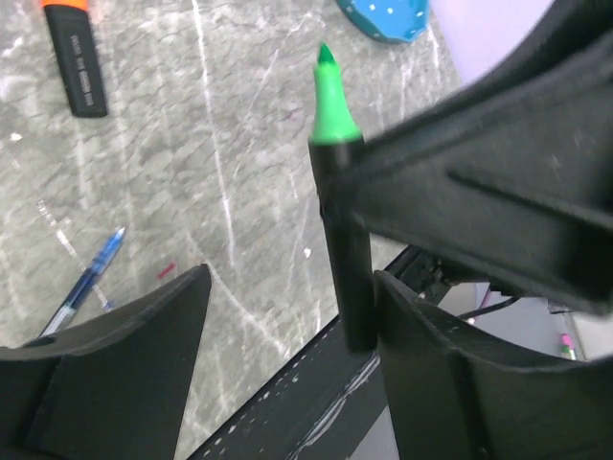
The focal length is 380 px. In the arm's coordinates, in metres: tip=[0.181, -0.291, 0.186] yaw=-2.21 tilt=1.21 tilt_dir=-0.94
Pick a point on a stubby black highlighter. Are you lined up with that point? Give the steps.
Stubby black highlighter: pixel (67, 14)
Spot straight below the gripper: (290, 276)
Gap right in the picture ≈ -0.085 m
Gap up in the picture ≈ 0.182 m
Picture right, in the arm's axes = (cos(yaw), sin(yaw)) = (cos(-2.21), sin(-2.21)) = (-0.597, -0.803)
Picture up, in the arm's axes = (-sin(yaw), cos(yaw)) = (0.803, -0.597)
Move = gap right × picture right + gap up × picture up = -0.085 × (-0.597, -0.803) + 0.182 × (0.803, -0.597) = (0.197, -0.040) m
New position = tip + move = (0.181, -0.291) + (0.197, -0.040) = (0.378, -0.331) m
Distance to move = √(0.197² + (-0.040)²) = 0.201 m
Lined up (within 0.02 m)? 0.201 ≥ 0.02, so no
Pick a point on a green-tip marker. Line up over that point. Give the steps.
Green-tip marker: pixel (337, 141)
Spot straight below the gripper: (290, 276)
Gap right in the picture ≈ -0.021 m (measured in the arm's xy plane; from this camera angle, the point appears right of the landing spot)
Gap up in the picture ≈ 0.032 m
Picture right, in the arm's axes = (cos(yaw), sin(yaw)) = (cos(-2.21), sin(-2.21)) = (-0.597, -0.803)
Picture up, in the arm's axes = (-sin(yaw), cos(yaw)) = (0.803, -0.597)
Move = gap right × picture right + gap up × picture up = -0.021 × (-0.597, -0.803) + 0.032 × (0.803, -0.597) = (0.038, -0.002) m
New position = tip + move = (0.181, -0.291) + (0.038, -0.002) = (0.219, -0.293) m
Distance to move = √(0.038² + (-0.002)²) = 0.038 m
Lined up already (within 0.02 m)? 0.038 ≥ 0.02, so no
